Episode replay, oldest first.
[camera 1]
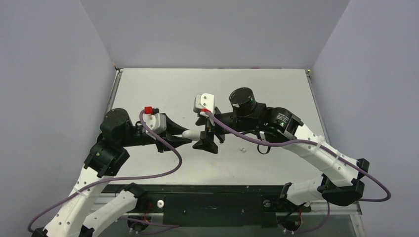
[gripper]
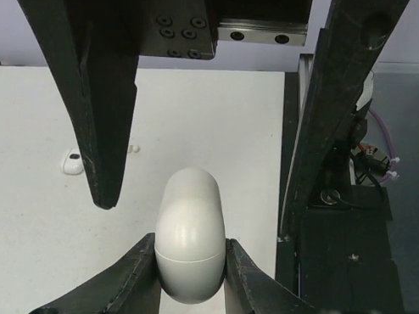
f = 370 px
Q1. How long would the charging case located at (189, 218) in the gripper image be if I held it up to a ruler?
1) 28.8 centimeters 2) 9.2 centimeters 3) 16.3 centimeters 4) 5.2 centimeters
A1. 4)

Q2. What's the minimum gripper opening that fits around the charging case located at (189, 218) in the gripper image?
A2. 2.3 centimeters.

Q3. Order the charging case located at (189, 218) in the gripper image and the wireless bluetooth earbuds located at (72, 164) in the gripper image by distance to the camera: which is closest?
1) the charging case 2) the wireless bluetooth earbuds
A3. 1)

